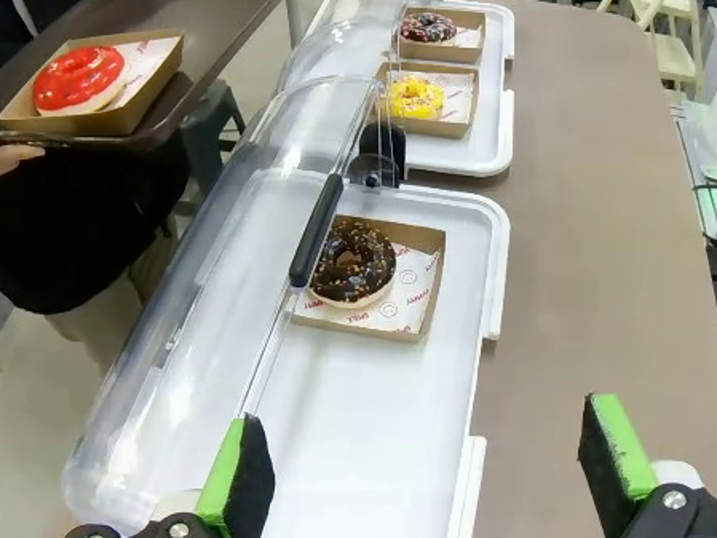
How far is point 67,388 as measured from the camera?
1.49 metres

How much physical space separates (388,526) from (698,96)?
198.7 centimetres

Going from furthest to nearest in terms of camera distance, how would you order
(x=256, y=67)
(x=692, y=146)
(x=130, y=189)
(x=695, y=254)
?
(x=256, y=67)
(x=692, y=146)
(x=130, y=189)
(x=695, y=254)

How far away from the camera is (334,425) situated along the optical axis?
1.596 ft

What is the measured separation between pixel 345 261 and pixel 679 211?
0.42 meters

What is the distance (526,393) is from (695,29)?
1644 millimetres

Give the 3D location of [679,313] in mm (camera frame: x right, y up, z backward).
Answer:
(337, -50, -545)

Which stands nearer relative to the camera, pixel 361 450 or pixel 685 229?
pixel 361 450

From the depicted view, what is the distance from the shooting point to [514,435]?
47.8 centimetres

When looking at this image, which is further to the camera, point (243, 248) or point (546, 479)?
point (546, 479)

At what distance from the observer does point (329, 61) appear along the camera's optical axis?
21.77 inches

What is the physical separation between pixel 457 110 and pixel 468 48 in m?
0.13

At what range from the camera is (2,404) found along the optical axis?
144.8cm

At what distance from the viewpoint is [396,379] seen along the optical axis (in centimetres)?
51.3

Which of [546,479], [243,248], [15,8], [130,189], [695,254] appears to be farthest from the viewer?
[130,189]

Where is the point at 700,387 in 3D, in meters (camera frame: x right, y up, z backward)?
(0.332, -0.119, -0.490)

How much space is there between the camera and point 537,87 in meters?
0.80

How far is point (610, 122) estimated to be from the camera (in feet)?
2.45

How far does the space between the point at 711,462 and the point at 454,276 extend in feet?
1.03

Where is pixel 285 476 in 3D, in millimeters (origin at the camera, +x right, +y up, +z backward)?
(-61, -172, -458)

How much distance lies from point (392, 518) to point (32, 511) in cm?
128.1

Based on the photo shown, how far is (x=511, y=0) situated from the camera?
3.252 ft

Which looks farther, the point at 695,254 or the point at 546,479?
the point at 695,254
